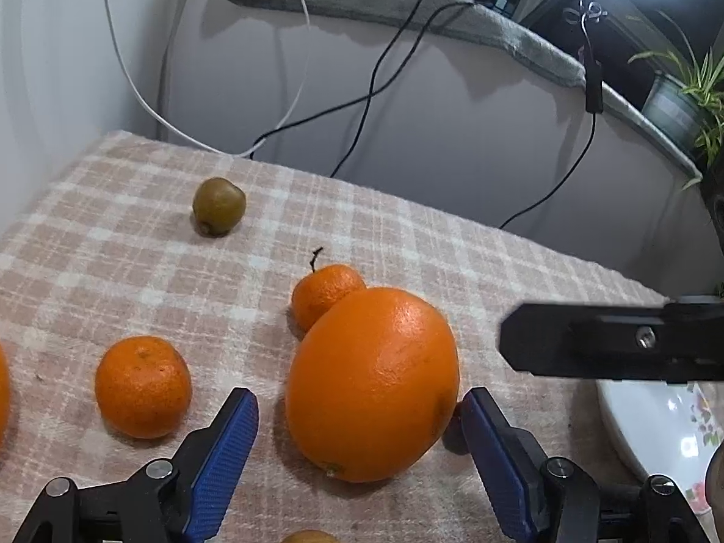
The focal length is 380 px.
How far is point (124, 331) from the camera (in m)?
0.15
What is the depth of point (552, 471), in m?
0.07
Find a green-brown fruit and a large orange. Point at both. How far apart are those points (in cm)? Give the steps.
Green-brown fruit: at (220, 203), depth ≈ 19.8 cm
Large orange: at (373, 382), depth ≈ 11.2 cm
Offset across the image ≈ 11.4 cm
Depth offset = 19.8 - 11.2 = 8.6 cm
Total distance = sqrt(offset across the image^2 + depth offset^2) = sqrt(11.4^2 + 8.6^2) = 14.3 cm
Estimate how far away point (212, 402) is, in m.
0.14
